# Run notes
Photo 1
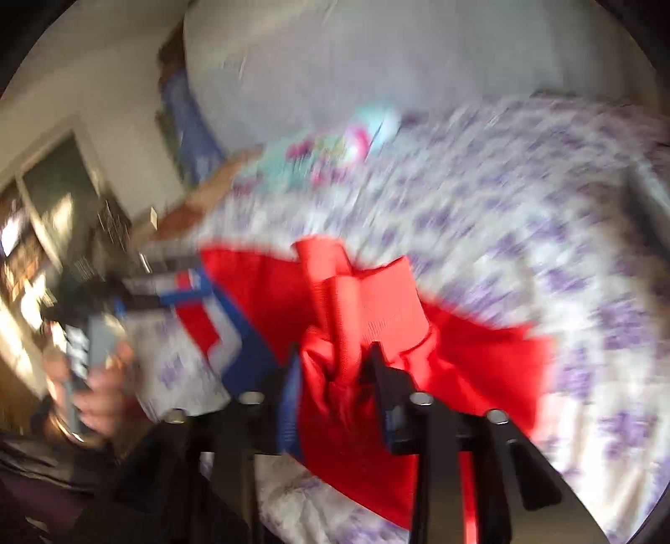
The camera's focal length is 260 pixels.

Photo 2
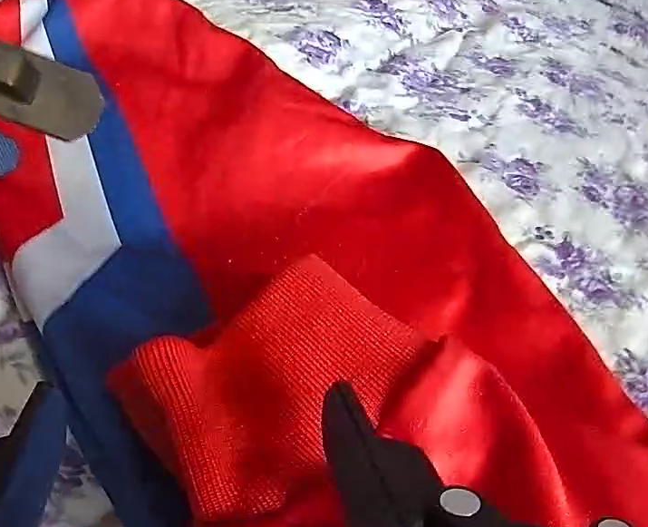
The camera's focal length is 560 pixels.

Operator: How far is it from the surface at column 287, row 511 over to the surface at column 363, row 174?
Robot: I get 16.6 centimeters.
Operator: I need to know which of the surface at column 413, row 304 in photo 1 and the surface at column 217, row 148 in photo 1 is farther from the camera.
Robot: The surface at column 217, row 148 in photo 1, it's more distant.
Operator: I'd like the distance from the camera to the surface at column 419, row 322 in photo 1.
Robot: Roughly 15.3 centimeters.
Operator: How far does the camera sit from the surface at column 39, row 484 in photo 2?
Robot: I'd say 8.6 centimeters.
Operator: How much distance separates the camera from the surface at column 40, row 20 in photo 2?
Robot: The depth is 25.3 centimeters.
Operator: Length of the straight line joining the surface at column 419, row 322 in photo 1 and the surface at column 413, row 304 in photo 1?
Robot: Roughly 1.3 centimeters in a straight line.
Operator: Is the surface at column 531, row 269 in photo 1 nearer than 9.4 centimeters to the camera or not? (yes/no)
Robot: no
